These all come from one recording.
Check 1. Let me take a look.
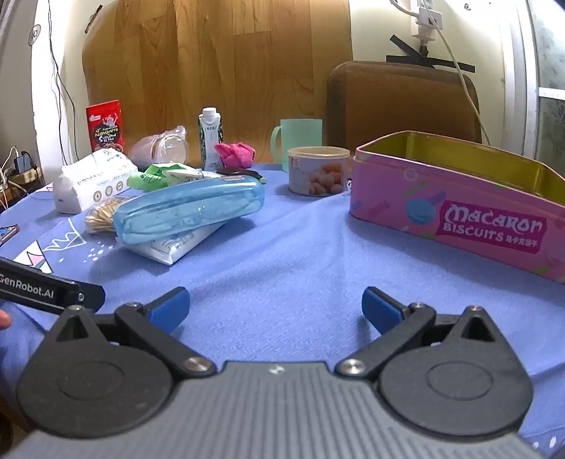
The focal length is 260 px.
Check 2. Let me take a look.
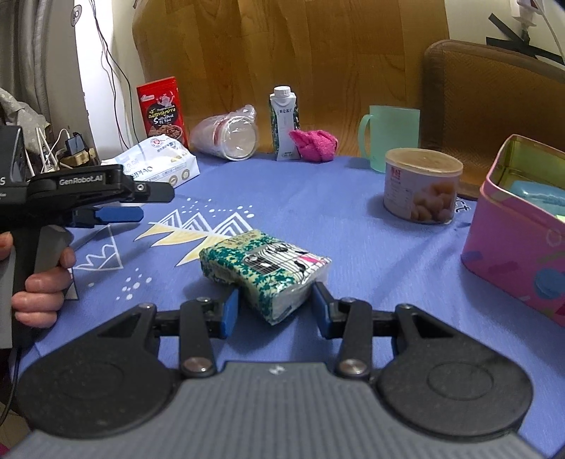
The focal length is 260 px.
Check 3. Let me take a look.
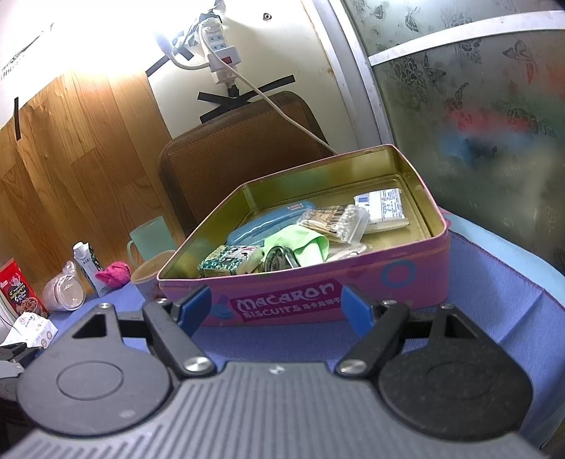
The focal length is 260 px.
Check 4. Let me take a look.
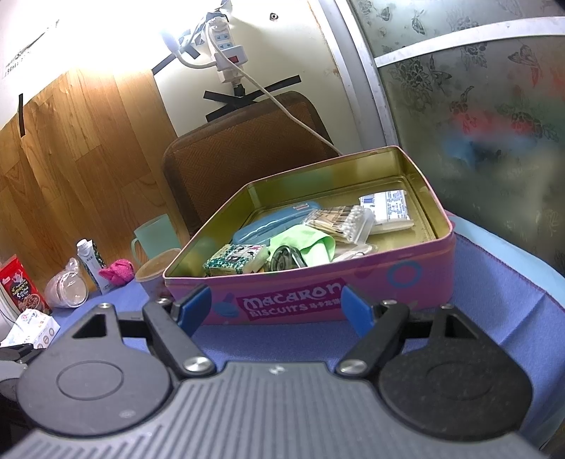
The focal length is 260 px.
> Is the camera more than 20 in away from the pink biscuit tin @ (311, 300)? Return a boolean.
False
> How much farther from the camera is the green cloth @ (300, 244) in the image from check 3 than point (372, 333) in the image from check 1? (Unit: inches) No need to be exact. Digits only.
6
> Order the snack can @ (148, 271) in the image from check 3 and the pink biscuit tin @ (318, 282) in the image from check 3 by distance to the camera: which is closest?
pink biscuit tin
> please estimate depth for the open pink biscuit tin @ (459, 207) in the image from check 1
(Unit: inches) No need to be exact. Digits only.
8
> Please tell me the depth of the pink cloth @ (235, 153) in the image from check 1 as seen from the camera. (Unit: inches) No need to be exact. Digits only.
20
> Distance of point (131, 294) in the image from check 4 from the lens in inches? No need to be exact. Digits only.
17
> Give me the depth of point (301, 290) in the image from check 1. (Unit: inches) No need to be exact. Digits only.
7
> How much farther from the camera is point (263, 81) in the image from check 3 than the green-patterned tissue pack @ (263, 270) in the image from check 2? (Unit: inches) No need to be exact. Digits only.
16
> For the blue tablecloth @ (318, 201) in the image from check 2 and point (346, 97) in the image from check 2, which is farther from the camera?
point (346, 97) in the image from check 2
